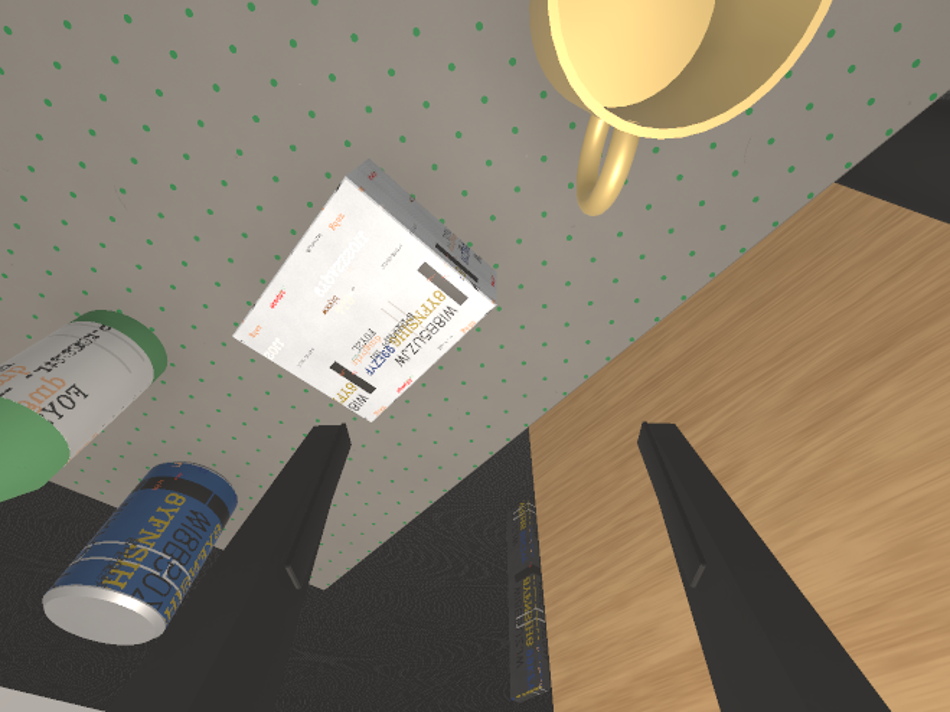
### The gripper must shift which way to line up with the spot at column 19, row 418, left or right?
Looks like left.

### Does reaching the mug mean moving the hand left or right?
Looks like right.

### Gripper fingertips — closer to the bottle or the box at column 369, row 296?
Looks like the box.

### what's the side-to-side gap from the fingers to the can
Around 9.3 inches to the left.

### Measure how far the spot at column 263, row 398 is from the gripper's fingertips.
My estimate: 10.8 inches.

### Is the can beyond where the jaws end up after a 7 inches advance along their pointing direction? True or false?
false

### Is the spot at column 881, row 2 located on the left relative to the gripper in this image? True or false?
false

